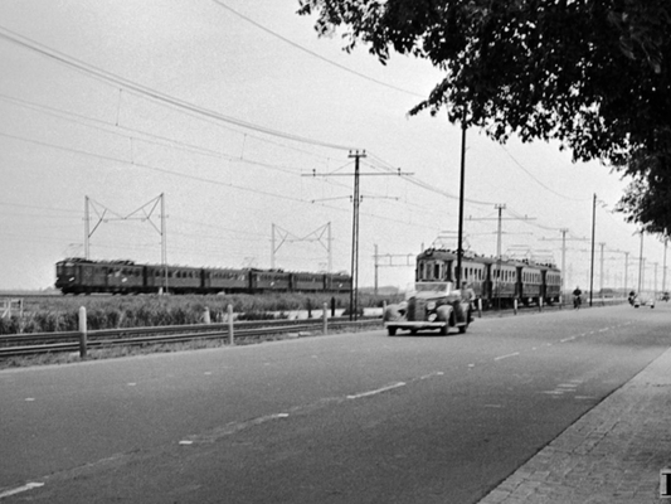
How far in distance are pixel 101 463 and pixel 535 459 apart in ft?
13.1

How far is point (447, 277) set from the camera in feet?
177

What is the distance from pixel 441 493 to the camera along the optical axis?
23.5 feet

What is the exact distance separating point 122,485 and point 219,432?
2.64 meters

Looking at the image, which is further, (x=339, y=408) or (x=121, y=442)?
(x=339, y=408)

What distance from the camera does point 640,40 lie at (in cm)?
564

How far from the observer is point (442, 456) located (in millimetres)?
8670

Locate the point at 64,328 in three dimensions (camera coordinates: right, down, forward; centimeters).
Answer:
(-882, 248, 2948)

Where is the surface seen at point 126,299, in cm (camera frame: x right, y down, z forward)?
(-1250, 283, 5418)

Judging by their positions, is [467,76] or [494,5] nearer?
[494,5]

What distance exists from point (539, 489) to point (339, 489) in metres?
1.60

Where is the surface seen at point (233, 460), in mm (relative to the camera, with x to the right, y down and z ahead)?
(-925, 1889, 8223)

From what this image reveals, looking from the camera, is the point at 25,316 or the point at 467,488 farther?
the point at 25,316

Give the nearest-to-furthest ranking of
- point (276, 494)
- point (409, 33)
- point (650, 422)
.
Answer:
point (276, 494) → point (409, 33) → point (650, 422)

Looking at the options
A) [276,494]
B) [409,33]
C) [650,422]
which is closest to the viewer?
[276,494]

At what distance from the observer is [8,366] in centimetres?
1792

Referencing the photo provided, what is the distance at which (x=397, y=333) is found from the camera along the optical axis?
3247 cm

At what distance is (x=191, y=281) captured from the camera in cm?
7510

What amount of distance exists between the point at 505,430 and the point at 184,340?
16.6 metres

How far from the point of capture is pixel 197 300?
57.3 m

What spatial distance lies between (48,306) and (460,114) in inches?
1365

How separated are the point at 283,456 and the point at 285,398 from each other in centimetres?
424

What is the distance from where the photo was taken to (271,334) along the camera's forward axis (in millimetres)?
30287
